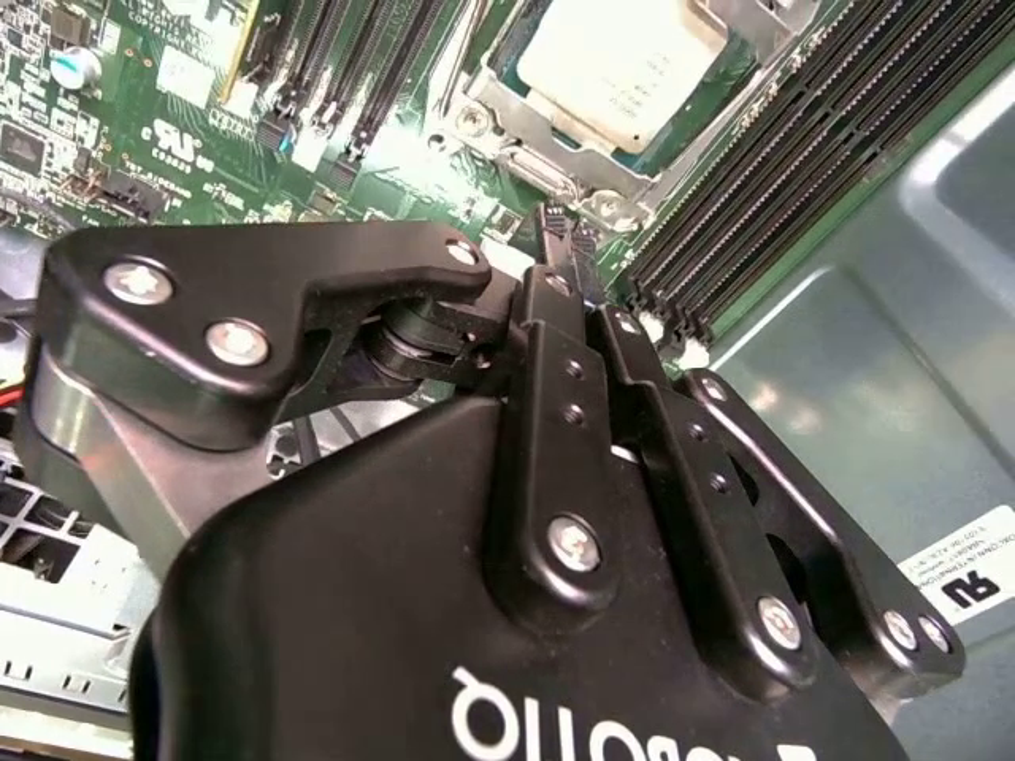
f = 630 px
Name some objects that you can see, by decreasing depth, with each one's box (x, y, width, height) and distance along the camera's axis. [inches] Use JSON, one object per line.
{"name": "black memory slot", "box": [630, 2, 263, 282], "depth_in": 7.8}
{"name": "black memory slot", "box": [666, 8, 284, 296], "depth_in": 7.2}
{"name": "black memory slot", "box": [682, 0, 297, 306], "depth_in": 7.1}
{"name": "green motherboard", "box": [0, 0, 1015, 344], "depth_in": 6.8}
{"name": "black memory slot", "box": [652, 2, 262, 296], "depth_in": 6.8}
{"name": "black memory slot", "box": [349, 0, 95, 157], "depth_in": 6.7}
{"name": "black memory slot", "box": [322, 0, 74, 124], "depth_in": 6.7}
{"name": "black memory slot", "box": [247, 0, 57, 82], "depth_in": 6.5}
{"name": "black memory slot", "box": [279, 0, 49, 106], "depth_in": 6.5}
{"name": "black memory slot", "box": [693, 0, 322, 320], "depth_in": 6.3}
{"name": "black memory slot", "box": [293, 0, 59, 98], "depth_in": 6.3}

